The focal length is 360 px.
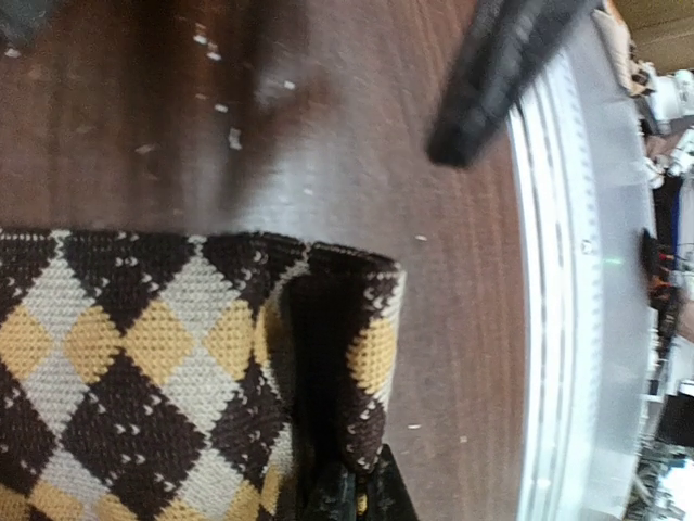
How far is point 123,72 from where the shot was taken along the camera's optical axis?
0.063m

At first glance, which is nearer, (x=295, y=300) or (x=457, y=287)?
(x=295, y=300)

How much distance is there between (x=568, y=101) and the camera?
8.56 inches

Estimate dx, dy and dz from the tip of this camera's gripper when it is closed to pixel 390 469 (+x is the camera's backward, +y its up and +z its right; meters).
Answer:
(0.016, 0.007, 0.007)

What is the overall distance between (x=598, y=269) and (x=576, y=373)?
8.2 centimetres

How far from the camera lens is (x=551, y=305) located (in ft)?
0.604

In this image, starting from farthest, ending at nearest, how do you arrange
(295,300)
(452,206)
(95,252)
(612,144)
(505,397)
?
(612,144)
(505,397)
(452,206)
(295,300)
(95,252)

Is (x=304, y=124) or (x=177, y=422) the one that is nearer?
(x=177, y=422)

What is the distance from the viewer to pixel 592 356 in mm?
231

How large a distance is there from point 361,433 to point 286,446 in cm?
2.2

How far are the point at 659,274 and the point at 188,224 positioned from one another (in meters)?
0.529

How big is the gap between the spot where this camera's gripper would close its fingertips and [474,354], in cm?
6.7

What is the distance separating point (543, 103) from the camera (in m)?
0.191

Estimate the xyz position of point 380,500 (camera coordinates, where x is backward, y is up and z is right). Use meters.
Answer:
(-0.065, -0.047, 0.005)

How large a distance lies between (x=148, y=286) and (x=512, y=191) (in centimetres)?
15.4

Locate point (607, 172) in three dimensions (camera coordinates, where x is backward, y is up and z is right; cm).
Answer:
(-27.1, 9.1, 22.9)

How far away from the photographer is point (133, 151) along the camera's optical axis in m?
0.067

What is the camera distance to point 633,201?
0.355 metres

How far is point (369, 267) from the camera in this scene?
7.1 centimetres

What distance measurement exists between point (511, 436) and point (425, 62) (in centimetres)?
17.6

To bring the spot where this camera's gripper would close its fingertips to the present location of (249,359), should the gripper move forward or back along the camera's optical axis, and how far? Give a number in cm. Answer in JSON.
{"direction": "back", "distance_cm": 1.7}

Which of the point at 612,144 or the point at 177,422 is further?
the point at 612,144

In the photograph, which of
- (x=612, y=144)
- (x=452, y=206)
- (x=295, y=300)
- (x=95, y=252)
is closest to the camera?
(x=95, y=252)

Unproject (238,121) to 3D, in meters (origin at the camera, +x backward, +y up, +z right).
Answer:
(-0.081, 0.037, -0.029)

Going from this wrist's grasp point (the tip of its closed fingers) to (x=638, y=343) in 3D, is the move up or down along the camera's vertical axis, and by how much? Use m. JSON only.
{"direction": "down", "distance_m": 0.040}

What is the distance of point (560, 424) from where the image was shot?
0.202 m
